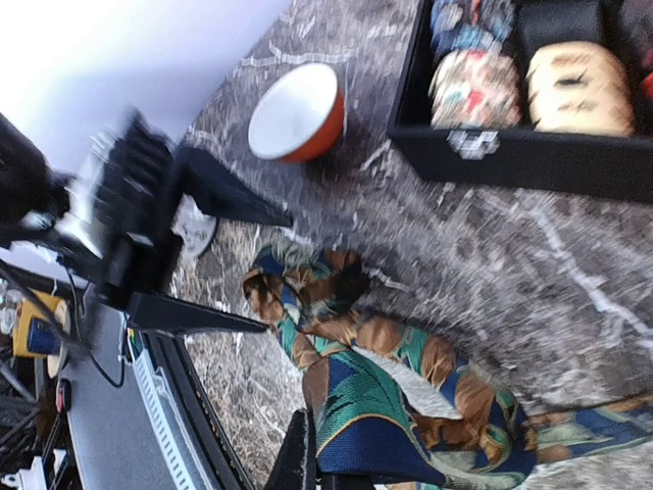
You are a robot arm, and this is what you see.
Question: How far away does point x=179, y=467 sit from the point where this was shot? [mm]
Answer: 347

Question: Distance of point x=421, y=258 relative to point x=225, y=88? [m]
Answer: 0.503

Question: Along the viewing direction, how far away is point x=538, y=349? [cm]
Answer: 19.6

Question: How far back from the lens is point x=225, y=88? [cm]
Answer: 58.5

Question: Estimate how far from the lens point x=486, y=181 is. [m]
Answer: 0.244

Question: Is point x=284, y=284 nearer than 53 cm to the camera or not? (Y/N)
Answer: Y.

